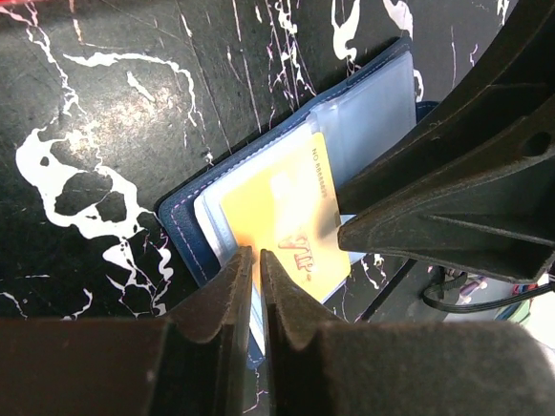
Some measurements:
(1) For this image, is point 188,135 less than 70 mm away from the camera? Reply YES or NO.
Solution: NO.
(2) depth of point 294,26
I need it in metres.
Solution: 0.15 m.
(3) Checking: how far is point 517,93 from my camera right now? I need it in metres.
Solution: 0.15 m.
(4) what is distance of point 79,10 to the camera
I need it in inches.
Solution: 4 in.
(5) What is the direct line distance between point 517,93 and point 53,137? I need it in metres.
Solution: 0.16 m.
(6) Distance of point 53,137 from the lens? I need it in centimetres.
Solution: 10 cm.
